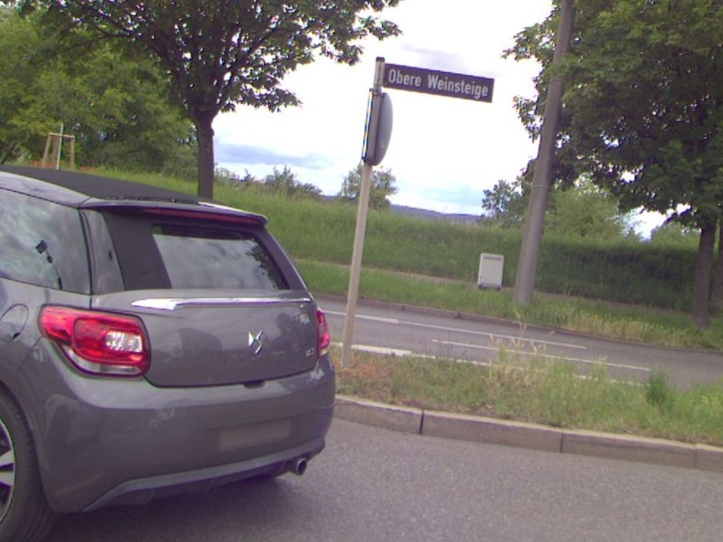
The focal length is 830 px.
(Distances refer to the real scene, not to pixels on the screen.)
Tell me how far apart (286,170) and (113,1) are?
158 feet

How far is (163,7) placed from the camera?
42.1 feet

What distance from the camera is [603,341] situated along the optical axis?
14.5 m

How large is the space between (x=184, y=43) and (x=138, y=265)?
13.7m

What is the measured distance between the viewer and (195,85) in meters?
15.1

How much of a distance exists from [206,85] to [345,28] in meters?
3.39

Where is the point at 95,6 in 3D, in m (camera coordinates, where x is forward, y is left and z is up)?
(15.67, 4.95, 4.80)

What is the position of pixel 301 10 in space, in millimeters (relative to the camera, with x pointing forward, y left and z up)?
(12785, 931, 3918)

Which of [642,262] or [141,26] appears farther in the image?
[642,262]

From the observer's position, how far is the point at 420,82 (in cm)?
676

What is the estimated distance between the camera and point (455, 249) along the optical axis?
23000 millimetres

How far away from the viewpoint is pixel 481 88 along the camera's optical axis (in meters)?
6.81

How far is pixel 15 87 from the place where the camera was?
2126 inches

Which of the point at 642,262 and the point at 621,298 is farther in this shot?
the point at 642,262

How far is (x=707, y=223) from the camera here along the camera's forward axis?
51.8 ft

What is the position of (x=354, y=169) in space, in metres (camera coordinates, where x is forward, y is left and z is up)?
(67.06, 0.45, 7.95)

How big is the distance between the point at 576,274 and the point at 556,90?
7612mm

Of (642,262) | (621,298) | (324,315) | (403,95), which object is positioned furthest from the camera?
(642,262)

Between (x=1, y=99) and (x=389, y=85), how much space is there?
5011cm

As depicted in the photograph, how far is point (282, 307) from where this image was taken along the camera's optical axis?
11.5 feet

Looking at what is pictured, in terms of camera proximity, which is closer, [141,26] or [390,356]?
[390,356]

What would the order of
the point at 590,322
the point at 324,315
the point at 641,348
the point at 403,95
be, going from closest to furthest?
the point at 324,315, the point at 403,95, the point at 641,348, the point at 590,322

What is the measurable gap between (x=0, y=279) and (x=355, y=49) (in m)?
13.6
